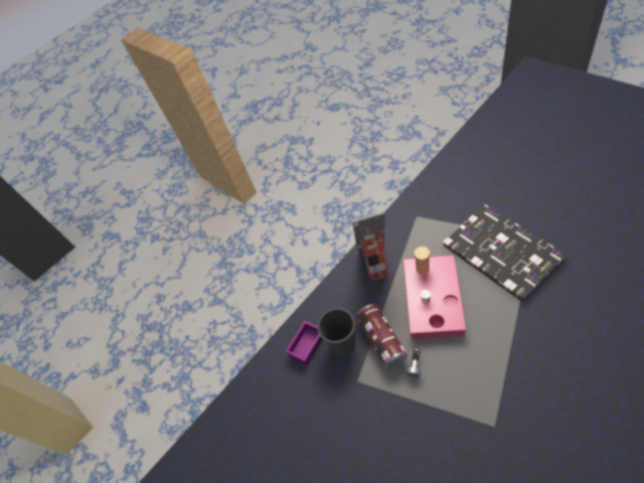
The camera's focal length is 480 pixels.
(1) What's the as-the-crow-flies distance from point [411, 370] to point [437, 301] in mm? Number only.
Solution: 164
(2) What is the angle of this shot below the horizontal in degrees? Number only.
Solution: 53
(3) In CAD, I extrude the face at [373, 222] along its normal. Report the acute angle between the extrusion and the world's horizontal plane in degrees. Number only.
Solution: 18
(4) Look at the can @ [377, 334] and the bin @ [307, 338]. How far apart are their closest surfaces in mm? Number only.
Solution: 77
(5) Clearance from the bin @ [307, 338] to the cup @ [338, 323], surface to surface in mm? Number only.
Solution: 16
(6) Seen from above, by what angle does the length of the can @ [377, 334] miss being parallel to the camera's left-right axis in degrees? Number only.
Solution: 66
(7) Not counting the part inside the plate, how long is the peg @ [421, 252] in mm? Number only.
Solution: 65
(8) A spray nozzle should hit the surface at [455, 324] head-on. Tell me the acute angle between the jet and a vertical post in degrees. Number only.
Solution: 2
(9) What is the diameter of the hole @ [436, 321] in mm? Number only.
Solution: 33
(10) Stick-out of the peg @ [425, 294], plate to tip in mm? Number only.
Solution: 27
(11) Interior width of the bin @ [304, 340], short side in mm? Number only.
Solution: 42
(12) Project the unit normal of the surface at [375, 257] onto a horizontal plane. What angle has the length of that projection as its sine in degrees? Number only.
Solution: 90
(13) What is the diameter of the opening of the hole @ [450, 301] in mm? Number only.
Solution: 32
